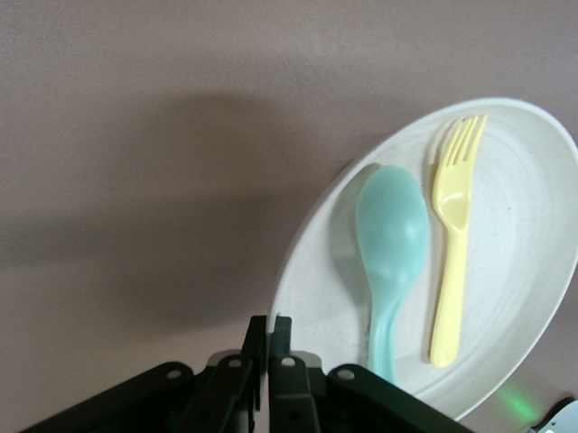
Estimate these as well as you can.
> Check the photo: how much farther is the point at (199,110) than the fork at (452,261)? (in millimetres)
The depth of the point at (199,110) exceeds that of the fork at (452,261) by 68 mm.
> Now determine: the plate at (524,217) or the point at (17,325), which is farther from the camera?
Of the pair the plate at (524,217) and the point at (17,325), the one farther out is the point at (17,325).
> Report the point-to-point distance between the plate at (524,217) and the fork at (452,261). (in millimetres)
The straight-line distance between the plate at (524,217) and the fork at (452,261) is 53 mm.
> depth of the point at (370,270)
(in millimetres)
Along the camera's viewing axis, the point at (370,270) is 157 mm out.
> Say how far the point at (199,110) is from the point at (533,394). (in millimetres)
The 3D distance between the point at (199,110) and the point at (533,394) comes to 665 mm.
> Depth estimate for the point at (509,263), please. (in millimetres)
The distance from the camera to the point at (509,263) is 207 mm.
